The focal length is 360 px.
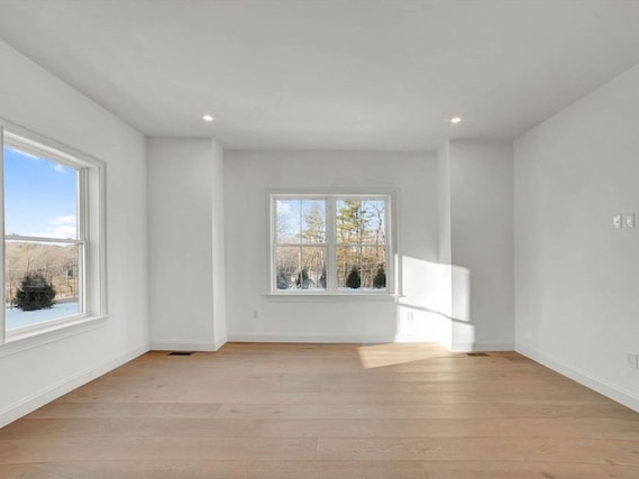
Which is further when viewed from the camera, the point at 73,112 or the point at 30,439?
the point at 73,112

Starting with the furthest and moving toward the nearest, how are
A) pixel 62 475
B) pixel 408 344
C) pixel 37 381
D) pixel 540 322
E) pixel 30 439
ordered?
pixel 408 344 > pixel 540 322 > pixel 37 381 > pixel 30 439 > pixel 62 475

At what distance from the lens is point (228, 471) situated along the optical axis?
209 cm

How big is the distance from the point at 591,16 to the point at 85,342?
473cm

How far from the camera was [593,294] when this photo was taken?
329 cm

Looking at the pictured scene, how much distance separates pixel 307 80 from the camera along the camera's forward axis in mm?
3051

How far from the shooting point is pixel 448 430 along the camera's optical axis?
254cm

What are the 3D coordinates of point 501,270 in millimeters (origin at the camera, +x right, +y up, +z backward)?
(2321, -401, -4608)

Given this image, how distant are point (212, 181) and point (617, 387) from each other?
4.61 metres

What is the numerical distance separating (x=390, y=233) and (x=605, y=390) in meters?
2.86

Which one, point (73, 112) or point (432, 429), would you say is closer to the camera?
point (432, 429)

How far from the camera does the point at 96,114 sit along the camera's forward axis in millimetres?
3641

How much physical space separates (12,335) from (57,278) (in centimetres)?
71

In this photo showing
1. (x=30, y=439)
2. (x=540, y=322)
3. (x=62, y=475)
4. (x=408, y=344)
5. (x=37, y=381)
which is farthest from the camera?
(x=408, y=344)

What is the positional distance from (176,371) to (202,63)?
2.98 m

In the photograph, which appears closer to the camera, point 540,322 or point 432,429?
point 432,429

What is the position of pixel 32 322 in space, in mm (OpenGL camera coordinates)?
(-2359, -682, -3022)

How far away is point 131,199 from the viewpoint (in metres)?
4.31

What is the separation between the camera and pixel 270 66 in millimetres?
2842

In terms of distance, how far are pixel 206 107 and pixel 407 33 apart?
82.8 inches

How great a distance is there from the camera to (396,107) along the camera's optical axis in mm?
3589

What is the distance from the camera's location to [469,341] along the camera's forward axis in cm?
459

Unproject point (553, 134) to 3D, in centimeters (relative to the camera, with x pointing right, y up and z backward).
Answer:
(249, 113, -385)
